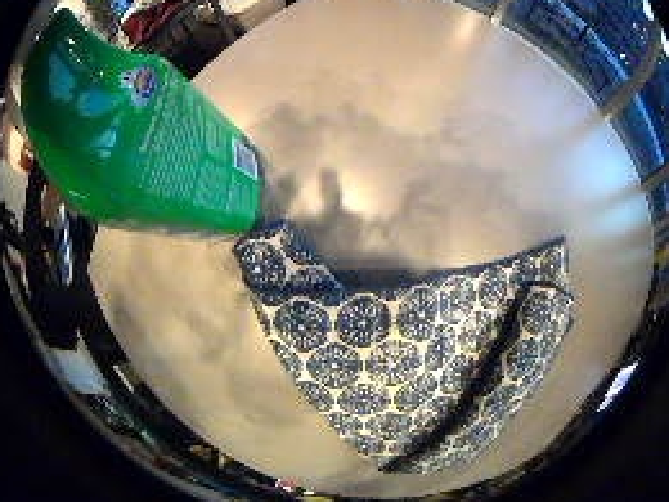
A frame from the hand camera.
Any round white table in view? yes
